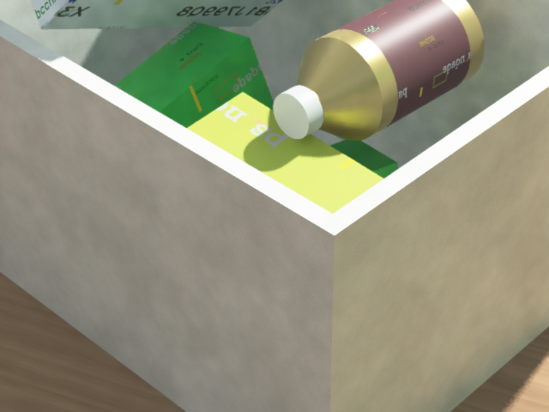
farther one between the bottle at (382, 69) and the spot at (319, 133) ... The spot at (319, 133)
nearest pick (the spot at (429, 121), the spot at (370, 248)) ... The spot at (370, 248)
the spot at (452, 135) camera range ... 0.739 m
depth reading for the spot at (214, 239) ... 0.756 m
